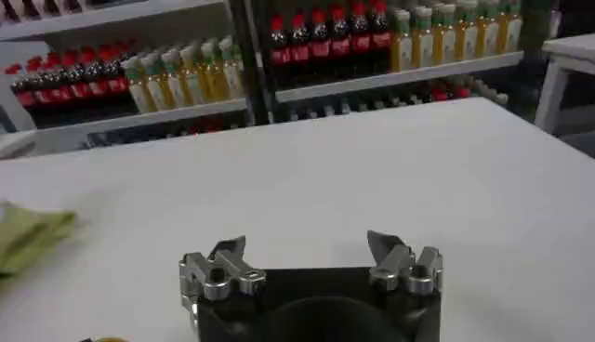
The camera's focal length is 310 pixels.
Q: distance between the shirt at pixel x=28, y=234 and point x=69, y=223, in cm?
My estimate is 4.9 cm.
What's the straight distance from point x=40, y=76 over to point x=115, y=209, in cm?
I'd say 104.6 cm.
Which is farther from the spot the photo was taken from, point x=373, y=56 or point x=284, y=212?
Point x=373, y=56 is the farther one.
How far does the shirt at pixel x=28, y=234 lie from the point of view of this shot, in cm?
That's 39.3 cm.
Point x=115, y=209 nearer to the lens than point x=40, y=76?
yes
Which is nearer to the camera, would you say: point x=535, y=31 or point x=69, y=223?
Point x=69, y=223 is nearer.
